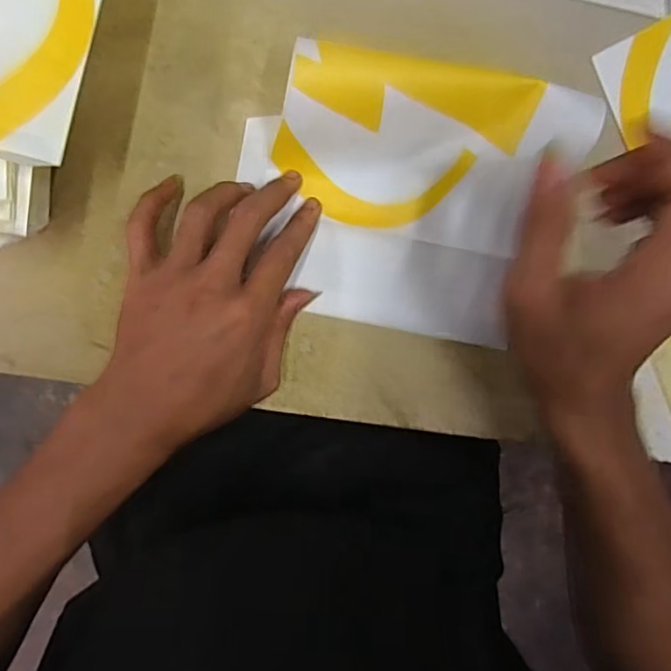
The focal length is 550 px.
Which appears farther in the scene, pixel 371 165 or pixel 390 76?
pixel 371 165

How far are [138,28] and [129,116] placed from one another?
0.05 m

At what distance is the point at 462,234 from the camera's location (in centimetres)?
33.8

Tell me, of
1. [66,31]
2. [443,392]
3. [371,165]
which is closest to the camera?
[66,31]

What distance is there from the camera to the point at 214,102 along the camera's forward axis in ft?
1.00

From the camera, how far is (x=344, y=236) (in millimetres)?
333

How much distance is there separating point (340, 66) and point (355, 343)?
166 millimetres

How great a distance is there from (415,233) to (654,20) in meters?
0.20

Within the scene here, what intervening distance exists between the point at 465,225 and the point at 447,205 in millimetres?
17

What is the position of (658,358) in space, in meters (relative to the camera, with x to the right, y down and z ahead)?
(0.216, 0.014, 0.386)

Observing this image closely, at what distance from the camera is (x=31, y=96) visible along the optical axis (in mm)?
232

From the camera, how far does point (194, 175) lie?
0.31 m

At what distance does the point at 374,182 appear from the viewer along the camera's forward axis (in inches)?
13.00

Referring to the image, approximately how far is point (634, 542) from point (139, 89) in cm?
36.1

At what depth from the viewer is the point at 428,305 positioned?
35.4 cm

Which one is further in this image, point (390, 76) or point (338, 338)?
point (338, 338)

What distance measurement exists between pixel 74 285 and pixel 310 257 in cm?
14.3

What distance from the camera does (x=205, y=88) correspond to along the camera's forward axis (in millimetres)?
304

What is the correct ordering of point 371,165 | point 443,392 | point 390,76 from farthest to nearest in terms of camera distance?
point 443,392, point 371,165, point 390,76

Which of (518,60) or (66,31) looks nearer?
(66,31)

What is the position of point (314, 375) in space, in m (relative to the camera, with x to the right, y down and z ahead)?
(-0.014, 0.024, 0.351)

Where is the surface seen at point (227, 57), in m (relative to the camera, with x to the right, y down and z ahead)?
(-0.063, -0.162, 0.302)

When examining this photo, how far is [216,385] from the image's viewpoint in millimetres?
282
